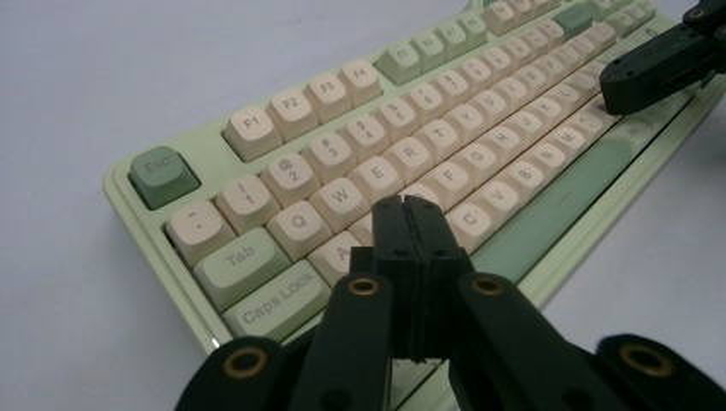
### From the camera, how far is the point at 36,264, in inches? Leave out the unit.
5.7

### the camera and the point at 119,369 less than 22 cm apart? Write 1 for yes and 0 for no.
1

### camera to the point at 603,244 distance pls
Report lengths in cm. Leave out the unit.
17.8

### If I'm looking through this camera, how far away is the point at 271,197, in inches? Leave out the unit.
5.3

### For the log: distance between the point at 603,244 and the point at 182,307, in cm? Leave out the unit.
18.4

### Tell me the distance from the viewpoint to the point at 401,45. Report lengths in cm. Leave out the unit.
18.6

